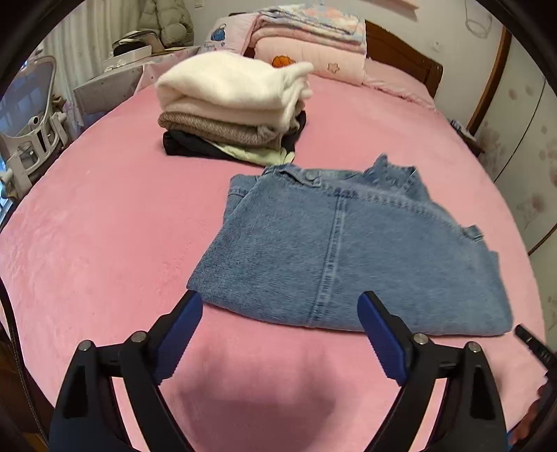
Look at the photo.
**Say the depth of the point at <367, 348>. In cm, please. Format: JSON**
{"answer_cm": 19.8}

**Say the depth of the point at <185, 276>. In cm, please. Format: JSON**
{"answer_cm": 23.2}

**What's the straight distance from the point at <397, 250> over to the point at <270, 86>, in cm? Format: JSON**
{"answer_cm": 31.4}

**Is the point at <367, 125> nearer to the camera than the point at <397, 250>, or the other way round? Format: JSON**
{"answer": "point at <397, 250>"}

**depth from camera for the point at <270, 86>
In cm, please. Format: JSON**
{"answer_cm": 28.2}

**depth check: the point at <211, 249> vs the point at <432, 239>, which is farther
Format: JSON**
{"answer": "point at <432, 239>"}

